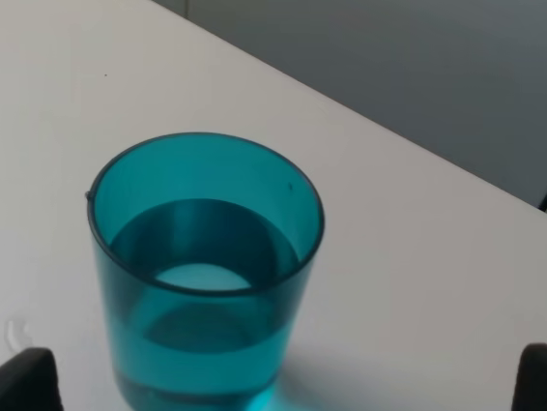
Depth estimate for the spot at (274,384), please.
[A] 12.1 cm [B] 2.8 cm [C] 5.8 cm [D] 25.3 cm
D
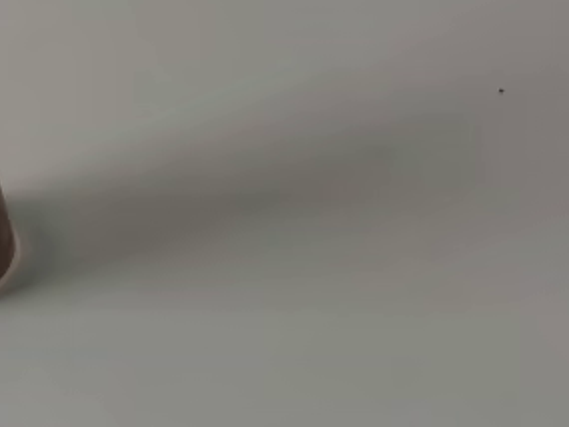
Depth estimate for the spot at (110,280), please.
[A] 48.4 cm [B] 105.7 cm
A
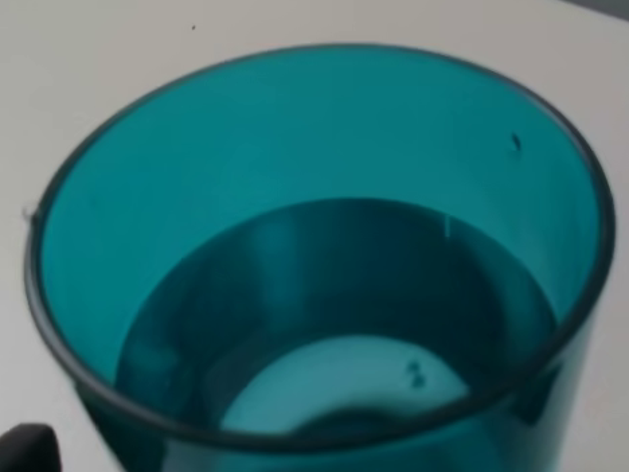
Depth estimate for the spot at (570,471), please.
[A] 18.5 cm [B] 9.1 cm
A
